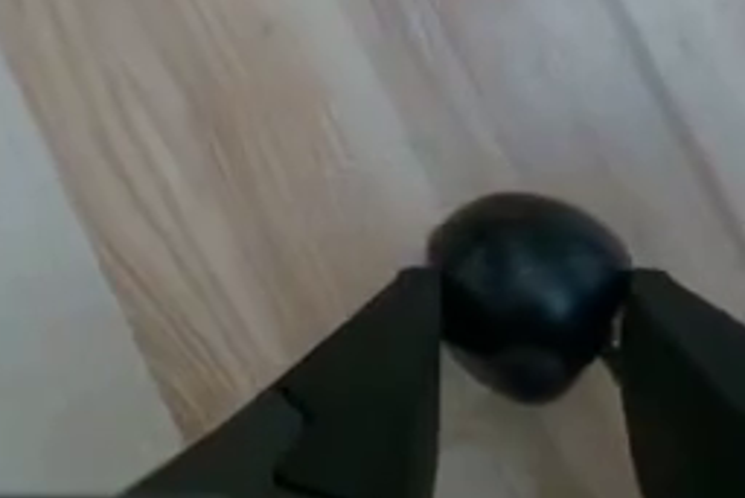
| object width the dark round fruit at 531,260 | 1 in |
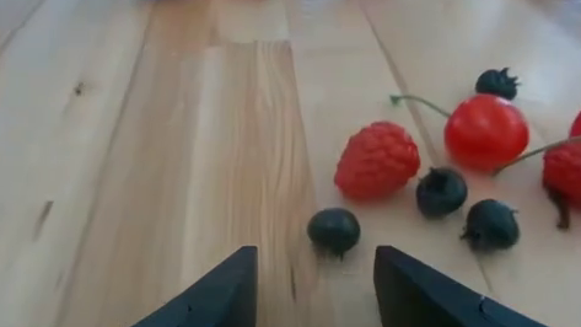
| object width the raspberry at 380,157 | 1 in |
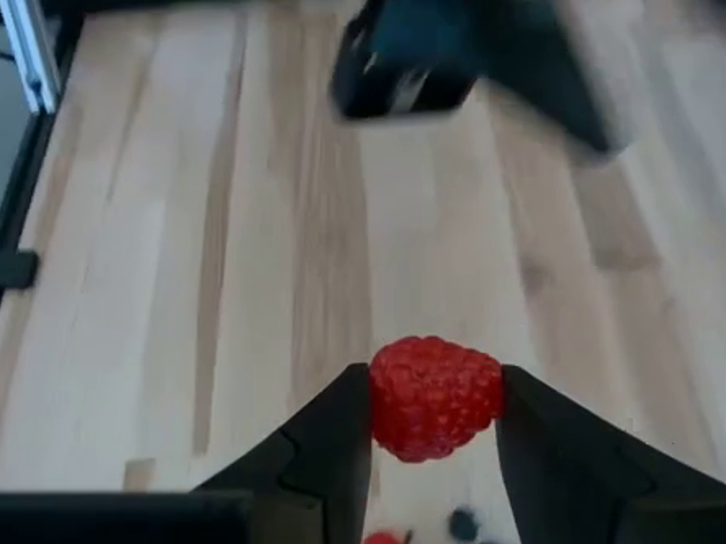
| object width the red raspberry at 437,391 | 1 in |
